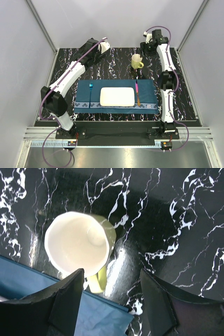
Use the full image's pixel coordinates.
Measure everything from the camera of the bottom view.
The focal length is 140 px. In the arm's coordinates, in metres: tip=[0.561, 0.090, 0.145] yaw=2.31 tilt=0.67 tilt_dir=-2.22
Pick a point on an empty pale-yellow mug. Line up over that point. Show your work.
Empty pale-yellow mug: at (78, 243)
Spot straight below the gripper: (122, 249)
Offset right in the image ≈ -0.071 m
Offset up in the image ≈ 0.019 m
Image right, in the arm's axes = (cos(yaw), sin(yaw)) = (cos(2.31), sin(2.31)) = (-0.674, 0.739)
Image up, in the arm's axes = (-sin(yaw), cos(yaw)) = (-0.739, -0.674)
Move = offset right × image right + offset up × image up = -0.071 × (-0.674, 0.739) + 0.019 × (-0.739, -0.674) = (0.034, -0.065) m
Target = tip + move = (0.561, 0.090) + (0.034, -0.065) = (0.595, 0.025) m
Length of the move = √(0.034² + (-0.065)²) = 0.073 m
Lined up already (within 0.02 m)? 0.073 ≥ 0.02, so no
